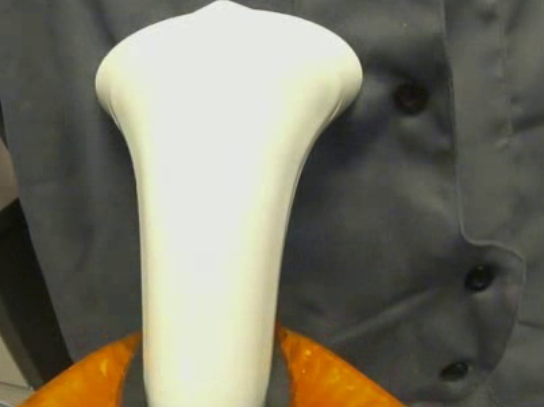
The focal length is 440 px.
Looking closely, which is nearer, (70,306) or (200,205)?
(200,205)

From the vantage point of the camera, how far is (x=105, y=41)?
0.184 metres

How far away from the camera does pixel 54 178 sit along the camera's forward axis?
20.1 cm

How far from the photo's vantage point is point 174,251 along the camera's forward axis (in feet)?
0.393

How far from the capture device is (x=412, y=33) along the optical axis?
0.174 meters

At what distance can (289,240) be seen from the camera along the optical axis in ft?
0.712

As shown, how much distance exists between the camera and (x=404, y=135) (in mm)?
195

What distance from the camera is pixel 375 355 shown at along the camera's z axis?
0.765ft

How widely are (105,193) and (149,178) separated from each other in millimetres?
93

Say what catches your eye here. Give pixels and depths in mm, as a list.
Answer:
- cream plastic garment steamer (215, 186): 121 mm

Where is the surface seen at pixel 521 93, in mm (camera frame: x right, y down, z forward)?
(128, -56, 186)

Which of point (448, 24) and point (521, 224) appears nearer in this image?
point (448, 24)

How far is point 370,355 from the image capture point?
233mm

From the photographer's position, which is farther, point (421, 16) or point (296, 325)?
point (296, 325)

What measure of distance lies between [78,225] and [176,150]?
0.388ft

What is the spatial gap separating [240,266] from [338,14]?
13.5 centimetres

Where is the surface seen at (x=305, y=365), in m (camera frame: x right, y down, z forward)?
(0.012, 0.058, 0.125)

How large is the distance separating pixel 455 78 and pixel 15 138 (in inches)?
8.59
